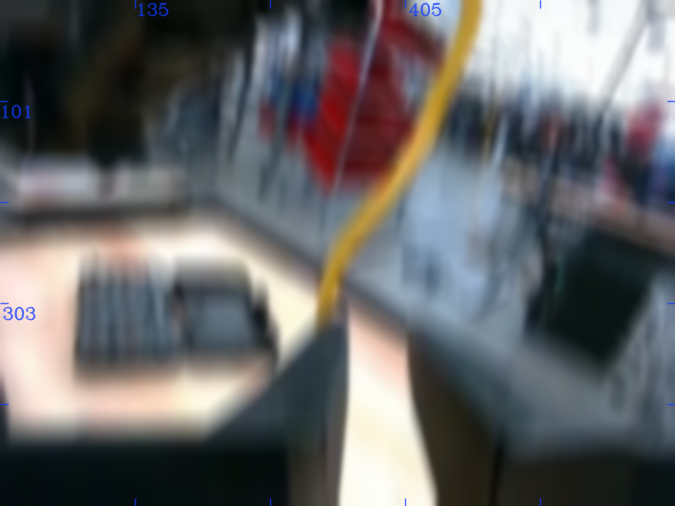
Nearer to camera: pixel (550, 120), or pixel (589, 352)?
Pixel (589, 352).
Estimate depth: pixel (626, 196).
Roughly 2.58 metres.
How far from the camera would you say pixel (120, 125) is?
Roughly 0.24 metres.
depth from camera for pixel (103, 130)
Roughly 0.25 metres.
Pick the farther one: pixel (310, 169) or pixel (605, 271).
Pixel (310, 169).
